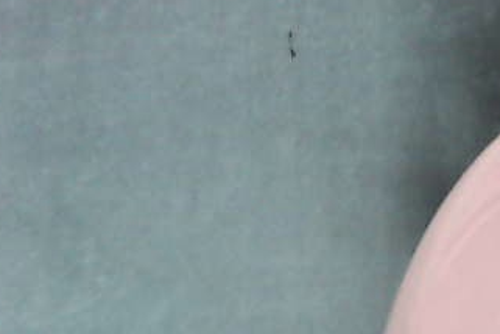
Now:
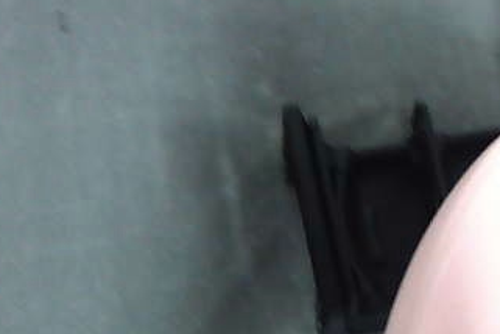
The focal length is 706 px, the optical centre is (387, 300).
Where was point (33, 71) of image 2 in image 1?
[258, 101]
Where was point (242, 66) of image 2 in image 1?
[484, 101]
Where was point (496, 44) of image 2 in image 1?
out of view
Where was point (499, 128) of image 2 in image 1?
out of view
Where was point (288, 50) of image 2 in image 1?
out of view
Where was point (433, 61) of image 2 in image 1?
out of view
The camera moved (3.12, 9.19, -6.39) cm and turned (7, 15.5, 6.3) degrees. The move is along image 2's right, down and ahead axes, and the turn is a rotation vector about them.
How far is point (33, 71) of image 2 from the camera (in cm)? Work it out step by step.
Same point in image 1: (258, 101)
Lens distortion: small
Without the rotation = (258, 101) rotated by (-7, -15.5, -6.3) degrees = (33, 205)
Disparity in y = 205 - 71 = 134 px
Pixels from centre = 205 - 300 = -95 px
Depth = (focal length · move down - pixels from centre · move ahead) / disparity = (706 · 9.19 - (-95) · (-6.39)) / 134 = (6488.14 - 607.05) / 134 = 5881.09 / 134 = 43.9 cm
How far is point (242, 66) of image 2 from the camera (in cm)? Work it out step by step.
Same point in image 1: (484, 101)
Lens distortion: small
Without the rotation = (484, 101) rotated by (-7, -15.5, -6.3) degrees = (275, 193)
Disparity in y = 193 - 66 = 127 px
Pixels from centre = 193 - 300 = -107 px
Depth = (focal length · move down - pixels from centre · move ahead) / disparity = (706 · 9.19 - (-107) · (-6.39)) / 127 = (6488.14 - 683.73) / 127 = 5804.41 / 127 = 45.7 cm
